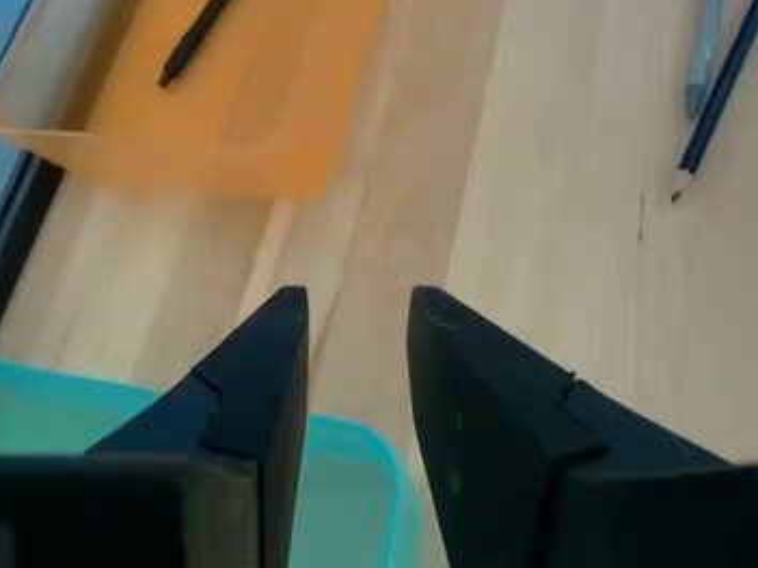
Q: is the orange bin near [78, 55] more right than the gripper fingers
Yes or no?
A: no
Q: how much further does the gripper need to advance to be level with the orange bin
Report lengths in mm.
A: around 343 mm
